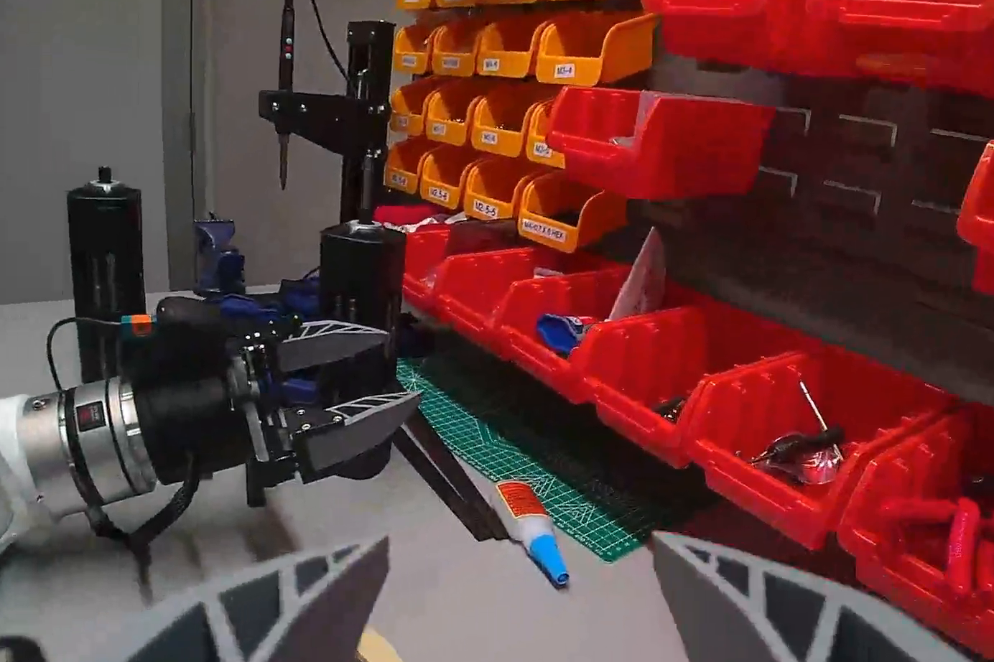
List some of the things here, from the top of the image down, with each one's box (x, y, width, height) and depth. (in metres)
1. orange plastic bin: [534, 11, 122, 75], 0.675 m
2. red plastic bin: [547, 88, 228, 112], 0.474 m
3. black cylinder: [68, 167, 79, 215], 0.540 m
4. black cylinder: [319, 220, 87, 258], 0.504 m
5. red plastic bin: [402, 225, 51, 89], 0.728 m
6. red plastic bin: [430, 246, 120, 107], 0.665 m
7. red plastic bin: [495, 257, 134, 146], 0.628 m
8. red plastic bin: [575, 291, 240, 176], 0.543 m
9. green cutting mat: [398, 342, 312, 219], 0.594 m
10. red plastic bin: [686, 346, 264, 203], 0.448 m

